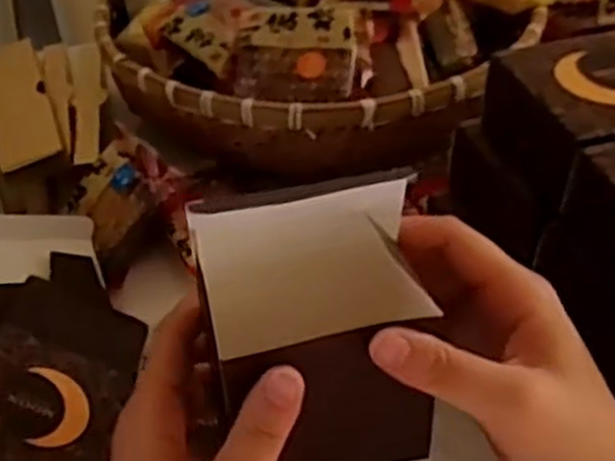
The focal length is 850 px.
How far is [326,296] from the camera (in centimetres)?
32.1

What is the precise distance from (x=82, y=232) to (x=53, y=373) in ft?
0.45

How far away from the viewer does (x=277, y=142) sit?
60.5 centimetres

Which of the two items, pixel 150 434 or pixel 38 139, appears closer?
pixel 150 434

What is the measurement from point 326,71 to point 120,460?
1.116ft

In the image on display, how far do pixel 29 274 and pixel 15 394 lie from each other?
105 millimetres

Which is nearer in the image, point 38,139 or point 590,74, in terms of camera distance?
point 590,74

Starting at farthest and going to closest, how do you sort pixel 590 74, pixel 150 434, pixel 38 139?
pixel 38 139
pixel 590 74
pixel 150 434

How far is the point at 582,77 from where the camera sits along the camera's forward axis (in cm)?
44.6

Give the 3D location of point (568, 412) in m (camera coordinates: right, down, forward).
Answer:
(0.094, 0.067, 0.325)

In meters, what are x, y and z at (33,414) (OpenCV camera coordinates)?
(-0.149, 0.100, 0.447)

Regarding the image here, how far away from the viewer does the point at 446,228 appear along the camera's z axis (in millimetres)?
357

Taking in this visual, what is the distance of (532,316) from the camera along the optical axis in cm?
34.1

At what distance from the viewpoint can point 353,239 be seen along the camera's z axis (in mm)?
323

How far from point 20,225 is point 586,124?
35.5 cm

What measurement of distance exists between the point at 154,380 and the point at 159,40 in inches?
14.89

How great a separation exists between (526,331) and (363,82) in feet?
0.99

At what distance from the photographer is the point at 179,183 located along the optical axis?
590 mm

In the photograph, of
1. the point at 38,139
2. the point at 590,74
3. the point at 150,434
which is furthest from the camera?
the point at 38,139

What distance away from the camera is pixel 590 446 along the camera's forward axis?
32.5 cm

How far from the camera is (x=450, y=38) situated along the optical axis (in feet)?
2.12

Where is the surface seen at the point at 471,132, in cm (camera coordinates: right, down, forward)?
(9.2, -5.6, 50.5)
